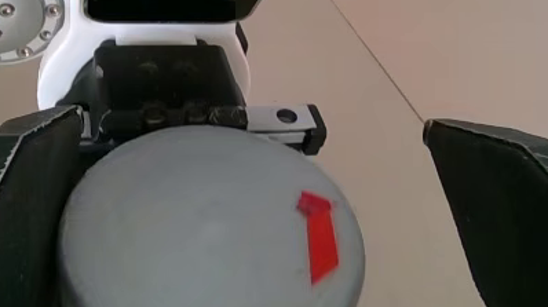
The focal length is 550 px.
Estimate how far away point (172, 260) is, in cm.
7.8
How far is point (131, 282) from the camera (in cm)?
7.5
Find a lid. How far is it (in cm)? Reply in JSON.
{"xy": [209, 259], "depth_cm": 7.8}
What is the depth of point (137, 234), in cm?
8.1
